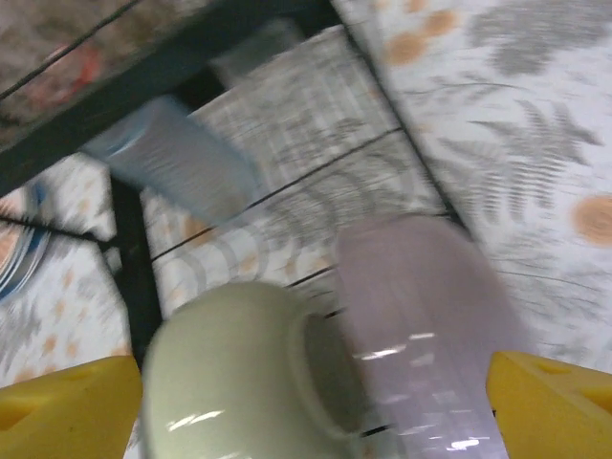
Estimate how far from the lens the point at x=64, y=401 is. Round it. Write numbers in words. seven centimetres
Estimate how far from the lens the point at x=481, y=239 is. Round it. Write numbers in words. thirty centimetres
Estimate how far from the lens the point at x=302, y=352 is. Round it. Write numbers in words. twenty-one centimetres
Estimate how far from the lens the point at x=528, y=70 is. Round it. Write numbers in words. thirty-three centimetres
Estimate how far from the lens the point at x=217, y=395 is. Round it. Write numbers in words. eighteen centimetres
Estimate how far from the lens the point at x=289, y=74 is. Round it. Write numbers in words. forty-two centimetres
